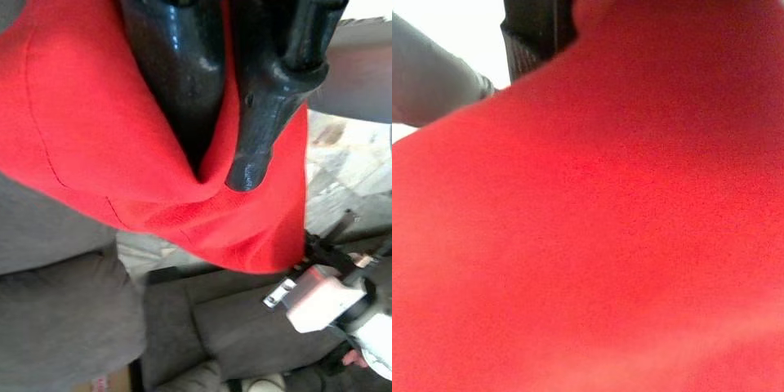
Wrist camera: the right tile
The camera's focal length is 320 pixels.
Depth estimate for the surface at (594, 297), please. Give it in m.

~0.071 meters.

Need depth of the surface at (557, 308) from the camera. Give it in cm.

~7.2 centimeters.

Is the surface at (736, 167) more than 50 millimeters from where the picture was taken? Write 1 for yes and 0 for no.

1

